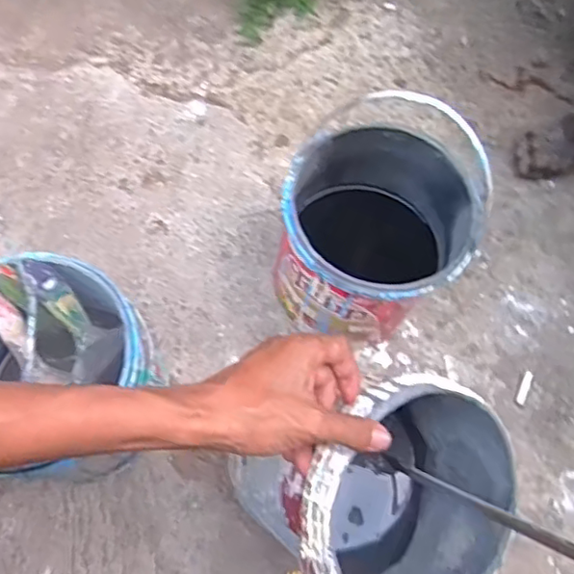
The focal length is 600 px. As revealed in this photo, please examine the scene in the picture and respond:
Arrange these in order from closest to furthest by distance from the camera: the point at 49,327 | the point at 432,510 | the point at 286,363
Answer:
the point at 286,363 → the point at 432,510 → the point at 49,327

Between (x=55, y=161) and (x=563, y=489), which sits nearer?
(x=563, y=489)

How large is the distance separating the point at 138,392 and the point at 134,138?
0.51 metres

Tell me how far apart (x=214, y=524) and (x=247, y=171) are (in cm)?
42.1

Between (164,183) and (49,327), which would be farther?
(164,183)

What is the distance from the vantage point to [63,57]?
83.3 cm

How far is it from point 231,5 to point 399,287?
56.6 cm

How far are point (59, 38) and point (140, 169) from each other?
0.26 meters

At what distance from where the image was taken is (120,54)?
836 millimetres

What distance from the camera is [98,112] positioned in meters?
0.79

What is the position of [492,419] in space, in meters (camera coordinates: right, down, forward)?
(0.161, 0.104, 0.469)

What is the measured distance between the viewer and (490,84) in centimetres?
82.9

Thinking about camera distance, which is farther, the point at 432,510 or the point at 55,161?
the point at 55,161

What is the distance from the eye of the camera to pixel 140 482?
0.62 meters

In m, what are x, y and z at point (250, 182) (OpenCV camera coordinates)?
(-0.046, -0.133, 0.763)

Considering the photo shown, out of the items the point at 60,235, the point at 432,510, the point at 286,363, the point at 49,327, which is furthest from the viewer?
the point at 60,235

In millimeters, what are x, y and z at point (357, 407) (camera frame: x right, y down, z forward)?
(51, 86, 427)

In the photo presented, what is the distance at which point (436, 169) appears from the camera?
0.58 metres

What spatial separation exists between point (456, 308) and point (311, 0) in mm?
494

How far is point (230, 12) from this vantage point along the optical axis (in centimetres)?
86.9

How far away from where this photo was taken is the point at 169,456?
635 millimetres

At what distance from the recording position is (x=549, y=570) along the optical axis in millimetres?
604

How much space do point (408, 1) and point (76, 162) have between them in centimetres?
53.8
